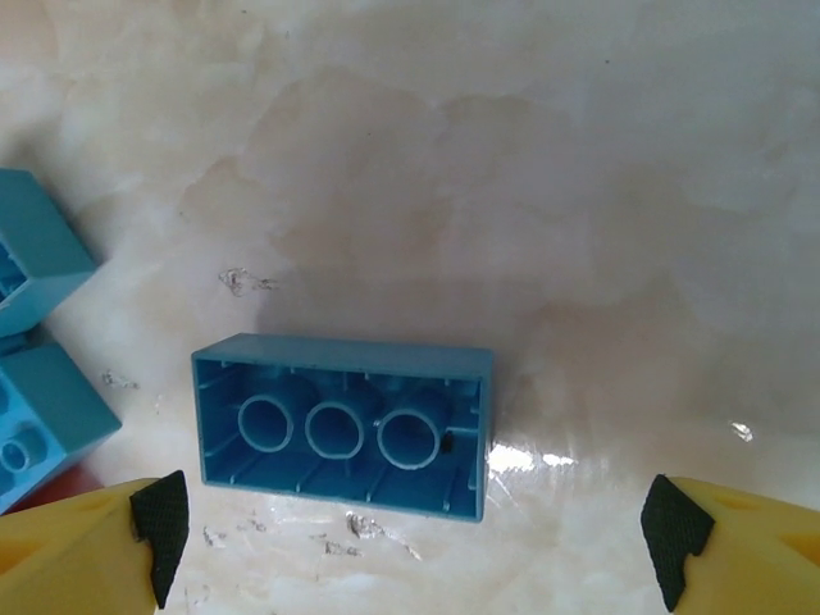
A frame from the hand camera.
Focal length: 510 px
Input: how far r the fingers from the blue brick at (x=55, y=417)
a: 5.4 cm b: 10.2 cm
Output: b
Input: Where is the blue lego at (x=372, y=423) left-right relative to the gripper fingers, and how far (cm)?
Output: Left: 0.9 cm
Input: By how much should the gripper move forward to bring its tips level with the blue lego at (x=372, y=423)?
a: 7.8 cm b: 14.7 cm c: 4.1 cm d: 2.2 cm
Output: d
